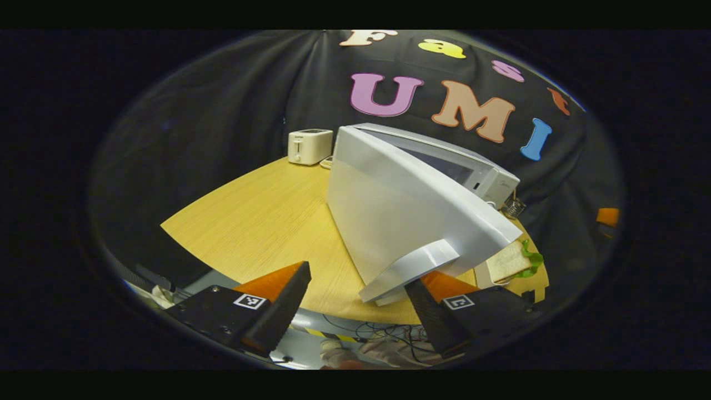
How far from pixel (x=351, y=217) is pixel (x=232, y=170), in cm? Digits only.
65.9
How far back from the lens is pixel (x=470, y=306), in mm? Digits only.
61
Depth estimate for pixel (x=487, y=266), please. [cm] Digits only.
26.5
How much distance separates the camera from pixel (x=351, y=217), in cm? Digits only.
27.3
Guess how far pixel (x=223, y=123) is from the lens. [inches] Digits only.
18.3
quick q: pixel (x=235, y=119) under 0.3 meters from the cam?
No
